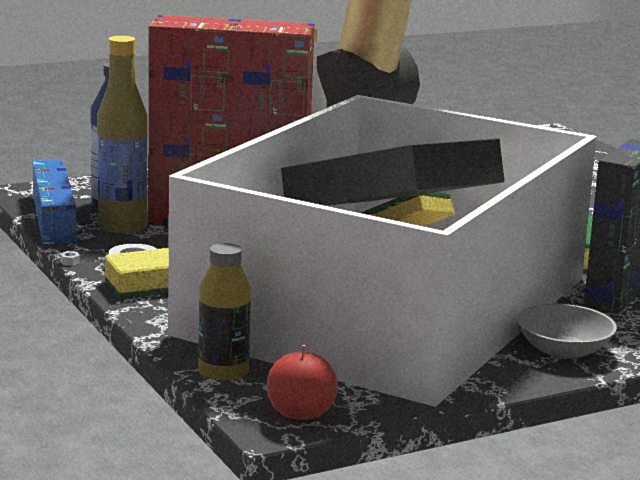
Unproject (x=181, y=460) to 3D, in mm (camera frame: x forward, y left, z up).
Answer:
(3088, 277, -441)

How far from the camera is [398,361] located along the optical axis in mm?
1446

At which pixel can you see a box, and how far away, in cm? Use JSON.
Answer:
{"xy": [615, 232], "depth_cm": 164.8}

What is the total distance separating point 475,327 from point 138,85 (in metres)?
4.568

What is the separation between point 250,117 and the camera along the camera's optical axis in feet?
6.023

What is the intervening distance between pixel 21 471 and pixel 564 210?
1.669m

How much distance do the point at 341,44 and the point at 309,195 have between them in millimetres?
451

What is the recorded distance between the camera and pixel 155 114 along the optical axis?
1.844 metres

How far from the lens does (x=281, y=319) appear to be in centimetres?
149.9

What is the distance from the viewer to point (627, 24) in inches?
291.89

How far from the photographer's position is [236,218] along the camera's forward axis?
4.892ft

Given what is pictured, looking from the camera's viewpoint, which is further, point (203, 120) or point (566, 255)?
point (203, 120)

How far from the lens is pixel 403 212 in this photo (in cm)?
170.1

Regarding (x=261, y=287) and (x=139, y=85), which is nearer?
(x=261, y=287)

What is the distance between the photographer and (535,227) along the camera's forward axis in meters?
1.593

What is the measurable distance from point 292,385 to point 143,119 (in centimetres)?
56.2

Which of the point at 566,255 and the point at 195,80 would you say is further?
the point at 195,80

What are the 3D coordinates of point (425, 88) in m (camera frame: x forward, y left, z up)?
(6.062, -0.414, 0.595)
